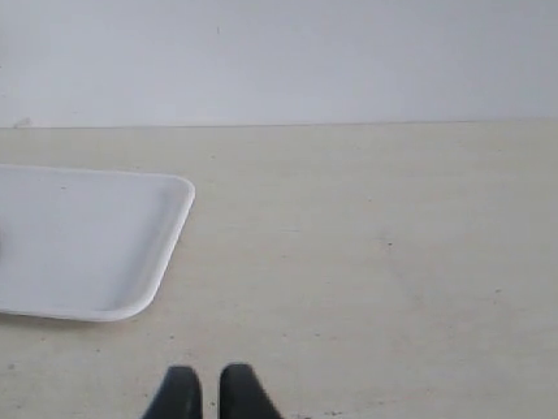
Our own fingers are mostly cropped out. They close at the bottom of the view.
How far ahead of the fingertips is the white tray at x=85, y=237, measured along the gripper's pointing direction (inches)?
Something like 14.5 in.

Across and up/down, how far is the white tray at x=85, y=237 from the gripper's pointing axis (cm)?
Move 9.7 cm left and 10.4 cm down.

